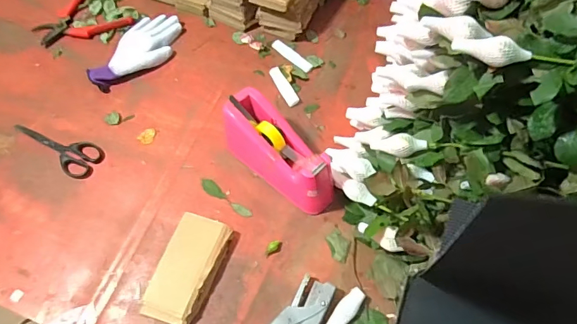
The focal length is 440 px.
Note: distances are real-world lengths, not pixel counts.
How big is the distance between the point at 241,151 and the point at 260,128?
69mm

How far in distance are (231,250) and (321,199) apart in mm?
156

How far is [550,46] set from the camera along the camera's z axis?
1.668 ft

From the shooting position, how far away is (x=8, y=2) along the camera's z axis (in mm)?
928

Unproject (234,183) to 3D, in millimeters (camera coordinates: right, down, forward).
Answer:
(-88, 34, 718)

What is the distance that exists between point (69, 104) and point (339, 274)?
56.6 cm

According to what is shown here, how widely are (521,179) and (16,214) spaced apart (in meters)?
0.732

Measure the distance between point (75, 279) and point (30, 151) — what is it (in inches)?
9.56

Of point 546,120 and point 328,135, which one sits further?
point 328,135

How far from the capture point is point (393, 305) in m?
0.629

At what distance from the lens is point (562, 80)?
484 mm

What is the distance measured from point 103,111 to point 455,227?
621 millimetres

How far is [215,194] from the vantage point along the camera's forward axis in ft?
2.331

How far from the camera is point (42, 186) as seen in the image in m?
0.714

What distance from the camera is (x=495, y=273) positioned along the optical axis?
56.5 centimetres

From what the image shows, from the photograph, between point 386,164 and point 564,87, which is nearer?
point 564,87

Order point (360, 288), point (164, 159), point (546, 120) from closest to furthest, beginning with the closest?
point (546, 120), point (360, 288), point (164, 159)

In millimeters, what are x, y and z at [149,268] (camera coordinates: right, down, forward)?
(-205, 158, 653)

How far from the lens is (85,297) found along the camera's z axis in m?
0.632

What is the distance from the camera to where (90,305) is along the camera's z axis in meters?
0.626

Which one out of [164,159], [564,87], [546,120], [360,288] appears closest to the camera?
[564,87]

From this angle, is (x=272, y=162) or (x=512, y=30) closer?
(x=512, y=30)

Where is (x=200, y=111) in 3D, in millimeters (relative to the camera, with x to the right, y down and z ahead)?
(-157, -90, 791)
